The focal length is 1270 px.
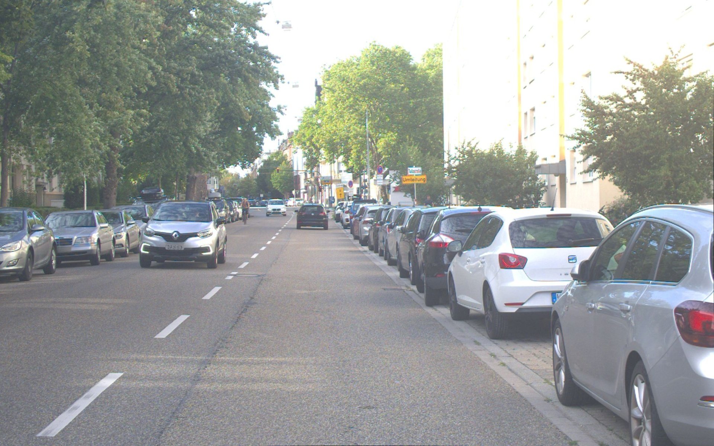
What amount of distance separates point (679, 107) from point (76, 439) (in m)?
23.9

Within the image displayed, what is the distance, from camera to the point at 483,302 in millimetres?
15303

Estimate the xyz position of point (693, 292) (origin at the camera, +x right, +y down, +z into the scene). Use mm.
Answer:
(1694, 368, 6366)

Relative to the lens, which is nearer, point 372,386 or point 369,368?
point 372,386

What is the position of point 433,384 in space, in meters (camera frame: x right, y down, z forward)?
(0.66, 1.39, 10.70)

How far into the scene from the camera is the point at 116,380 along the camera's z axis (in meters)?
10.8

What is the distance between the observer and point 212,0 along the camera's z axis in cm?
6575

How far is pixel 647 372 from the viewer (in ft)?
21.6

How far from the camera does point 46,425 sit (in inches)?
340

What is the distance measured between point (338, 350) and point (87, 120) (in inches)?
1253

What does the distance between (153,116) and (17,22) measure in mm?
45439

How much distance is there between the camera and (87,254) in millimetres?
31606

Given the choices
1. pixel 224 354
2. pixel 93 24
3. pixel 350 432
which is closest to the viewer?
pixel 350 432

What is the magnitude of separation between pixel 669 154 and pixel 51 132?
72.9 feet

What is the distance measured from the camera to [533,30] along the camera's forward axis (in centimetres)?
7117

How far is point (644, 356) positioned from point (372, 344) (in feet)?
25.1

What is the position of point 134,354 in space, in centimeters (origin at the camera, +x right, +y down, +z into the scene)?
(-218, 134, 1262)

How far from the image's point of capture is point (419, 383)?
1081cm

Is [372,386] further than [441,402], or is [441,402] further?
[372,386]

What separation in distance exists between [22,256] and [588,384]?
688 inches

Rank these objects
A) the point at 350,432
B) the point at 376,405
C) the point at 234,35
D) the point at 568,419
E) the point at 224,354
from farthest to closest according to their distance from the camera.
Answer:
the point at 234,35 > the point at 224,354 > the point at 376,405 > the point at 568,419 > the point at 350,432

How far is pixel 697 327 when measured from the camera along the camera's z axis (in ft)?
20.0

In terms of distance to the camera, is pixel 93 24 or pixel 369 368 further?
pixel 93 24
